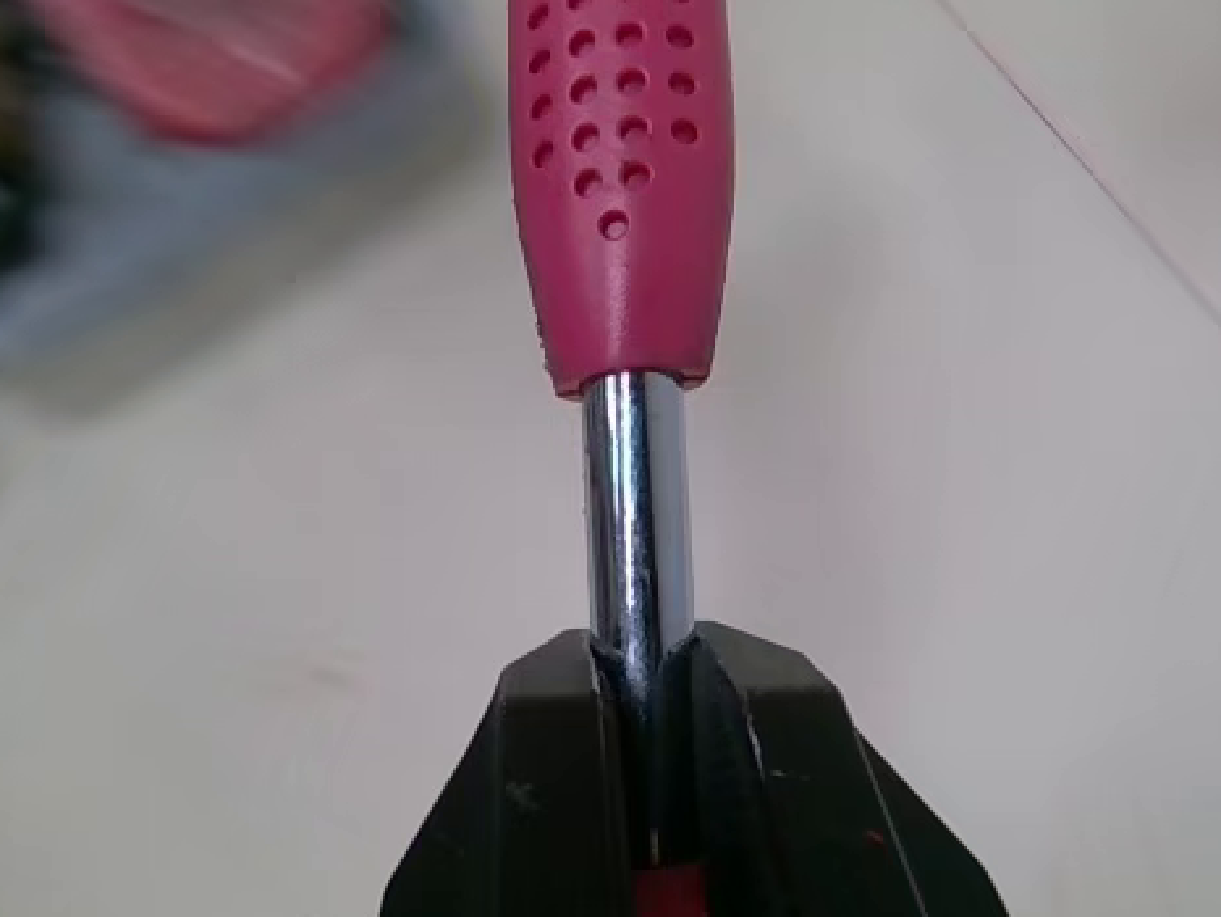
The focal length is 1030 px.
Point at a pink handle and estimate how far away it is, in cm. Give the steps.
Location: (619, 27)
Opposite edges: (515, 172), (732, 168)
Apparent size = √((732 - 515)² + (172 - 168)²) = 217 px
Actual size ≈ 2.2 cm
Distance from the camera = focal length × actual size / apparent size = 1030 × 2.2 / 217 = 10.4 cm
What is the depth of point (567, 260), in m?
0.100
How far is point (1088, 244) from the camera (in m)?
0.254
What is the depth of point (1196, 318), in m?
0.257
